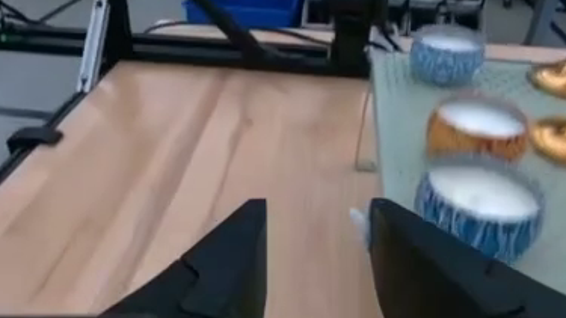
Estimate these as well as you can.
Measure how far point (150, 47) and point (461, 42) are from each other. In millimeters, please. Roughly is fine. Just the number.
520
distance from point (233, 262) to point (56, 142)? In millimeters, please. Roughly is fine. Just the number.
564
What's the distance to point (150, 47) from the camera position? In millimeters, please. Roughly is fine. Just the number.
776
Which is further into the scene, point (83, 294) or point (233, 262)?
point (83, 294)
Compute the depth of point (56, 142) in camera coordinates. In millimeters, please. Roughly is fine. Just the number.
573
Between point (61, 172) and point (292, 50), which is at greater depth?
point (292, 50)
Give me the range from the camera to point (461, 42). In millimeters, please. Roughly is fine. Just the number.
417
